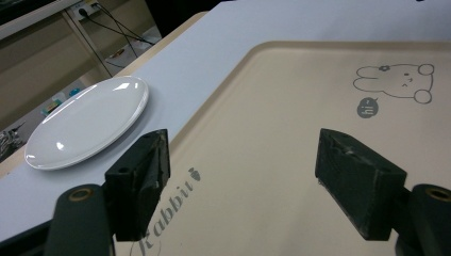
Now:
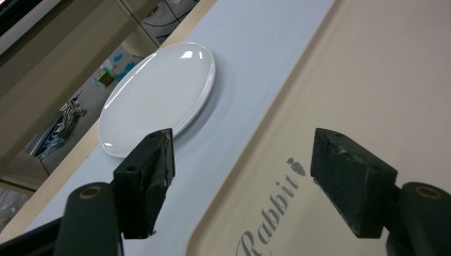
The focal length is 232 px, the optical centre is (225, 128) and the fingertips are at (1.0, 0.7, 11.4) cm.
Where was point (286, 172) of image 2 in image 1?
[186, 178]
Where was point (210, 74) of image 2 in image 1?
[142, 100]
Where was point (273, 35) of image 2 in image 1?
[201, 76]
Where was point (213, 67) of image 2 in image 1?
[146, 95]
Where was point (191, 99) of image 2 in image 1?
[122, 121]
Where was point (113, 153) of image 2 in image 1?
[34, 164]
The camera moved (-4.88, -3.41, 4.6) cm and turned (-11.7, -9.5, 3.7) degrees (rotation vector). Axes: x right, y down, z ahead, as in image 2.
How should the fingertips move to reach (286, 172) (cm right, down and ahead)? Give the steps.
Match in image 1: (186, 178)
Lens distortion: small
Corrected for the turn = (186, 178) rotated by (11.7, 9.5, -3.7) degrees = (227, 131)
Shift in x = 227 - 286 = -59 px
Pixels from centre = 227 - 225 = 2 px
Depth = (focal length * move right - pixels from centre * move ahead) / shift = (232 * (-4.88) - 2 * 4.6) / (-59) = (-1132.16 - 9.2) / (-59) = -1141.36 / (-59) = 19.3 cm
Right of the camera = (x - centre x) * depth / focal length = (286 - 225) * 19.3 / 232 = 5.1 cm
Down from the camera = (y - centre y) * depth / focal length = (172 - 128) * 19.3 / 232 = 3.7 cm
From the fingertips = (right, down, depth) - fingertips = (5.1, 3.7, 19.3) - (1.0, 0.7, 11.4) = (4.1, 3.0, 7.9) cm
If I closed now, would that point be between the fingertips? no
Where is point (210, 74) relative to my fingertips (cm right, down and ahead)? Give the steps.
Match in image 1: (142, 100)
Lens distortion: small
Corrected for the turn = (142, 100) rotated by (11.7, 9.5, -3.7) degrees = (178, 57)
Shift in x = 178 - 210 = -32 px
Pixels from centre = 178 - 225 = -47 px
Depth = (focal length * move right - pixels from centre * move ahead) / shift = (232 * (-4.88) - (-47) * 4.6) / (-32) = (-1132.16 - (-216.2)) / (-32) = -915.96 / (-32) = 28.6 cm
Right of the camera = (x - centre x) * depth / focal length = (210 - 225) * 28.6 / 232 = -1.8 cm
Down from the camera = (y - centre y) * depth / focal length = (74 - 128) * 28.6 / 232 = -6.7 cm
From the fingertips = (right, down, depth) - fingertips = (-1.8, -6.7, 28.6) - (1.0, 0.7, 11.4) = (-2.8, -7.4, 17.2) cm
If I closed now, would that point be between the fingertips? no
